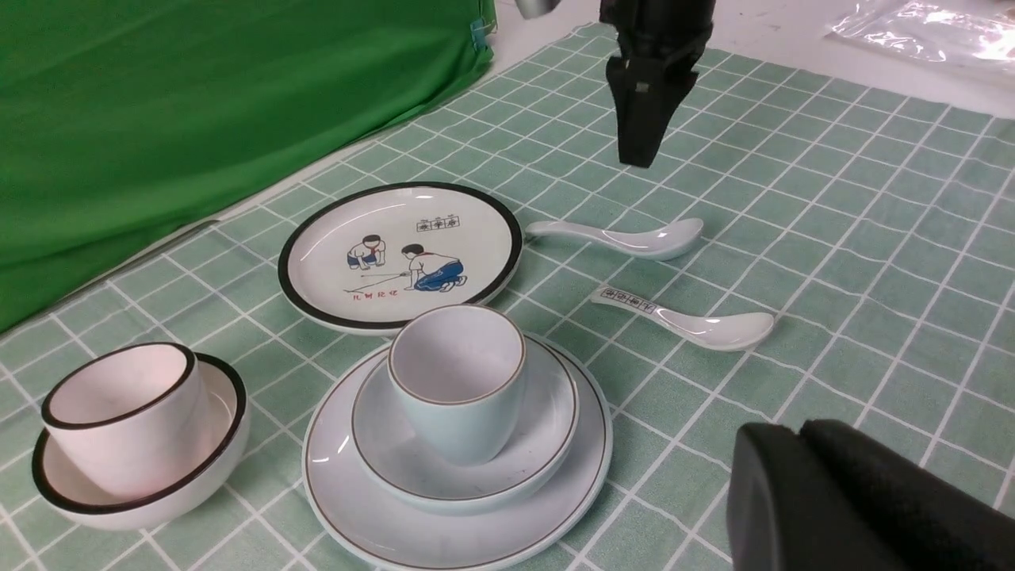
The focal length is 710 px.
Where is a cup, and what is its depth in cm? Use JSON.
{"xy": [456, 355], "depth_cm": 40.5}
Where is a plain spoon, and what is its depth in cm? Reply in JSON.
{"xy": [734, 331], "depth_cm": 47.7}
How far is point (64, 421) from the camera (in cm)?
36.7
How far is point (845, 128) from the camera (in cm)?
70.5
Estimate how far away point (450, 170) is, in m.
0.689
